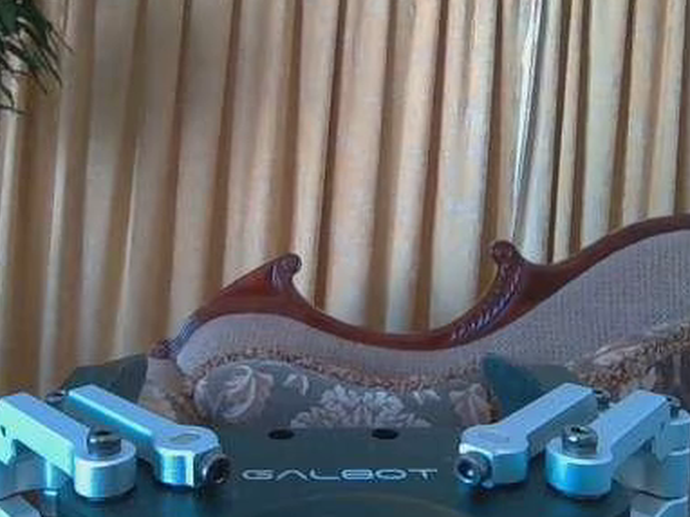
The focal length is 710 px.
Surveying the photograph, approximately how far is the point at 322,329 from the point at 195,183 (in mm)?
835

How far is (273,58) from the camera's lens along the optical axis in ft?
7.840

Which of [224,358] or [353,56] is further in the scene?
[353,56]

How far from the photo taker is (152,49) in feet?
7.803

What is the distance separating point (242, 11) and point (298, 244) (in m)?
0.825

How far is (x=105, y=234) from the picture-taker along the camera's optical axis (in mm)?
2433

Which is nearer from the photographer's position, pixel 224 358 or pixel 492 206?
pixel 224 358

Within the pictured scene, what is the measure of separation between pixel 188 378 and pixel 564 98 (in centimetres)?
155.8

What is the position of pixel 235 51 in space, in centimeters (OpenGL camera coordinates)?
(-37.8, 71.4, -239.0)

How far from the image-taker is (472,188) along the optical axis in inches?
94.28

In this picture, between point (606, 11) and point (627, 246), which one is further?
point (606, 11)

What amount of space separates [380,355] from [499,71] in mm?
1107

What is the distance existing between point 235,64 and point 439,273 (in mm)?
998

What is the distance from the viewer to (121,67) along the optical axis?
7.806 ft

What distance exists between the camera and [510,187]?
7.926 feet

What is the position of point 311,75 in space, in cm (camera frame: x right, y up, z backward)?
(-11.6, 62.5, -238.7)

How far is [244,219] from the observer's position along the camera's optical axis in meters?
2.434

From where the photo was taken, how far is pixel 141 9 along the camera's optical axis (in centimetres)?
236.4

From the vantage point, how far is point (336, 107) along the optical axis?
240.7 centimetres

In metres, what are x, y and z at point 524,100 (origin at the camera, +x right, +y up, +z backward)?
(0.593, 0.528, -2.392)

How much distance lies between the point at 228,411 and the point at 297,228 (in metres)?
0.956
